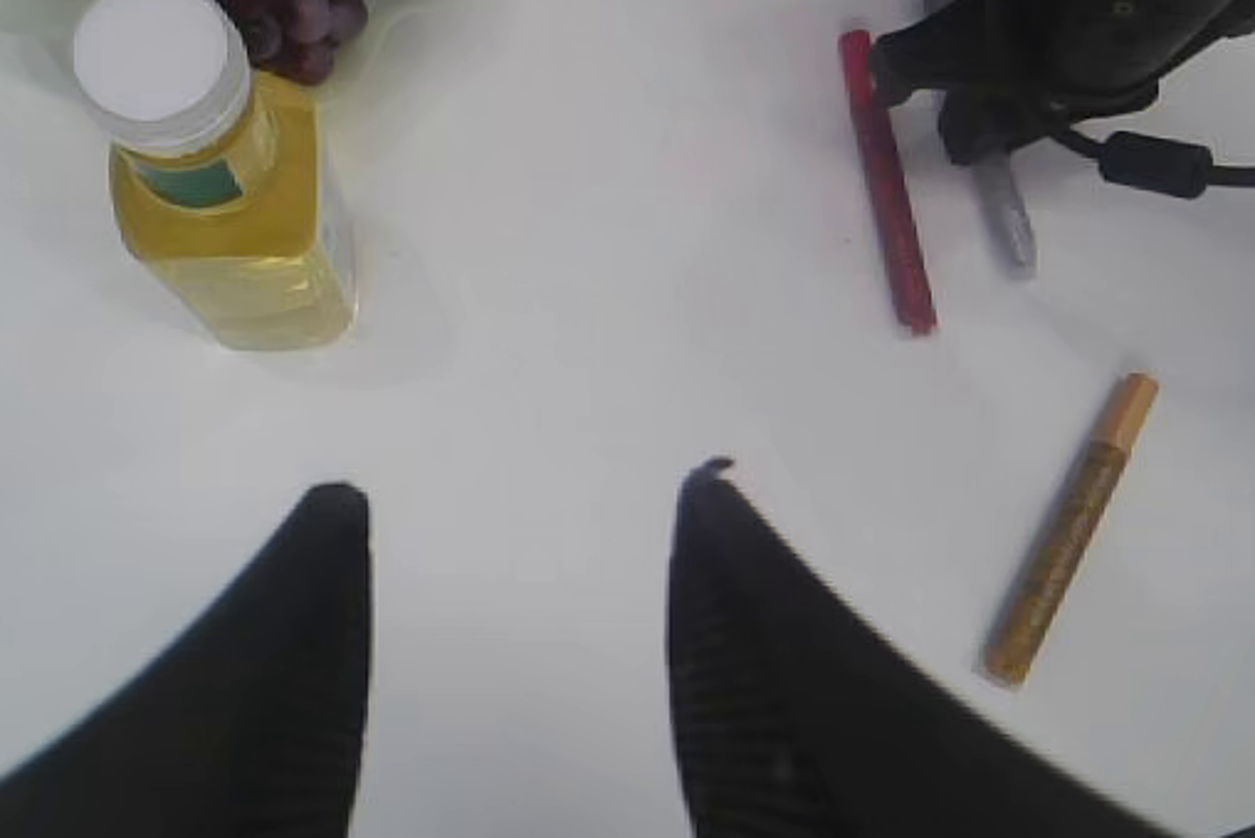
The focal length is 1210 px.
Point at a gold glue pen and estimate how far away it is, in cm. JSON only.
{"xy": [1070, 525], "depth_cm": 44.8}
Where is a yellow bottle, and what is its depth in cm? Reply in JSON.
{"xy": [213, 179], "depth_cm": 32.1}
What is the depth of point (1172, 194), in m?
0.421
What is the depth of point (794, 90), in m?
0.507
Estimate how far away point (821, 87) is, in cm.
50.7
